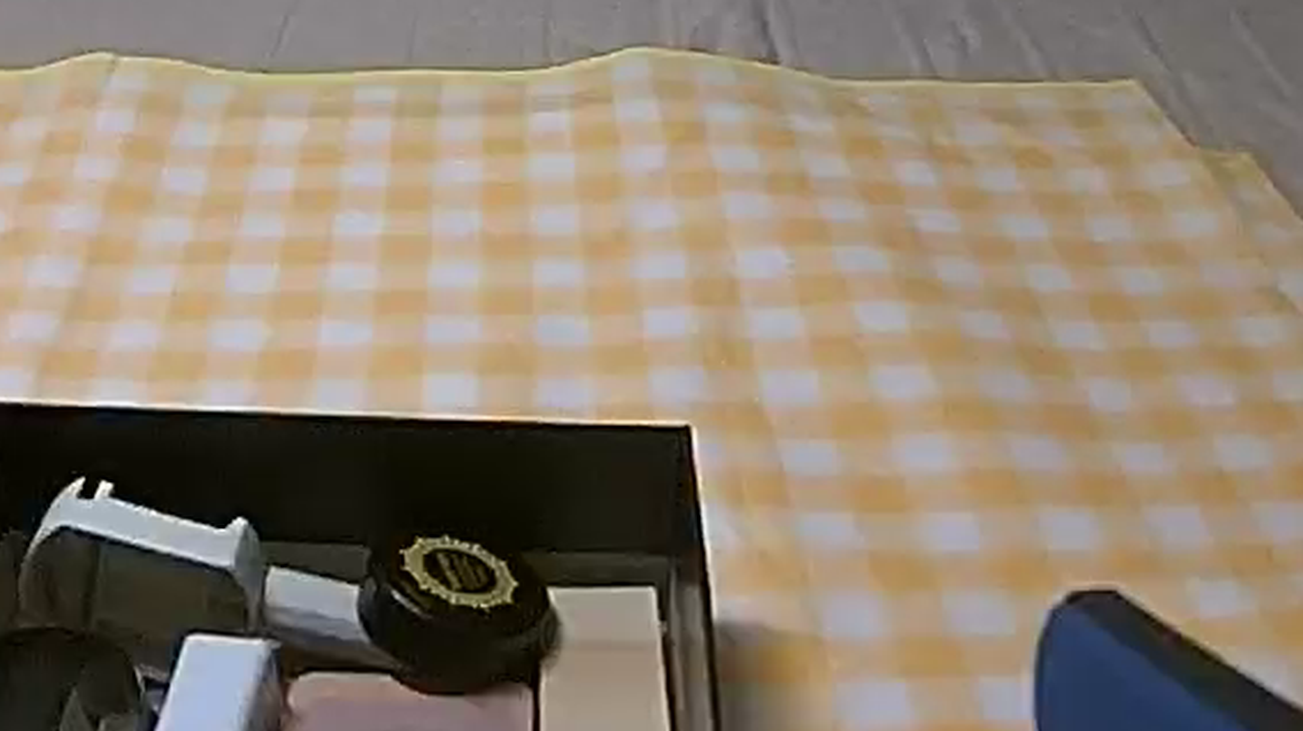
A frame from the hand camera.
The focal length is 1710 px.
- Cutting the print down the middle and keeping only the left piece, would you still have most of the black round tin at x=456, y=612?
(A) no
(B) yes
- B
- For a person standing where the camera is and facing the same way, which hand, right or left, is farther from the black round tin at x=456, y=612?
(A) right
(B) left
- A
